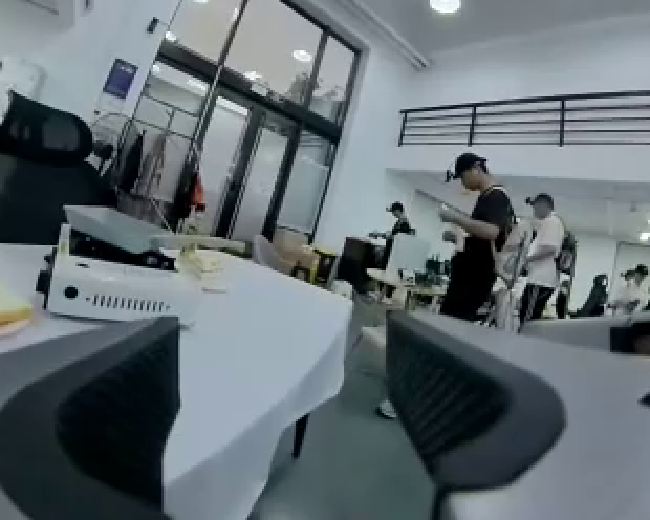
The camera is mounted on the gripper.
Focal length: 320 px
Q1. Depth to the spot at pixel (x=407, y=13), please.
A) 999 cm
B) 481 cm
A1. B

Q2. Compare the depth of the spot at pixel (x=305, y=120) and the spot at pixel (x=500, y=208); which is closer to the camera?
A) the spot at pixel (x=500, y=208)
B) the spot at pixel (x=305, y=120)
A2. A

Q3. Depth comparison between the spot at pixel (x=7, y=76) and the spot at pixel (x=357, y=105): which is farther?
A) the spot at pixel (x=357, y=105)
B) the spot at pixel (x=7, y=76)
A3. A

